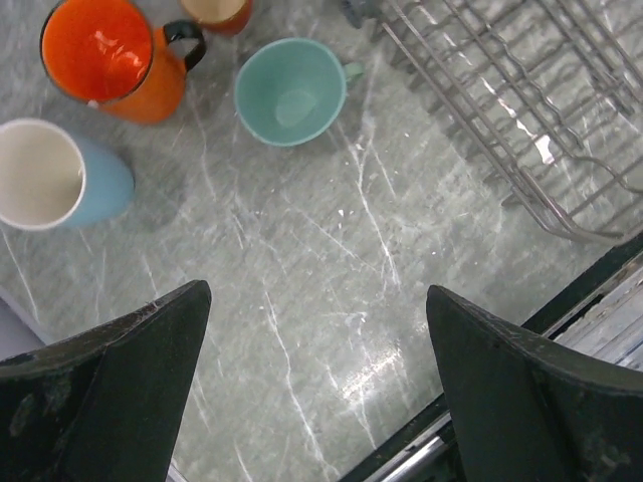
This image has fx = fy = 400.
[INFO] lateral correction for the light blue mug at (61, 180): Left.
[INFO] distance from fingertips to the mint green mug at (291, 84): 29 centimetres.
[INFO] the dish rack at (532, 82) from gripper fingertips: 35 centimetres.
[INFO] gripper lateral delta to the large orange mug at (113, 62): 20 centimetres to the left.
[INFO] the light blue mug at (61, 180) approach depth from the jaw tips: 20 centimetres.
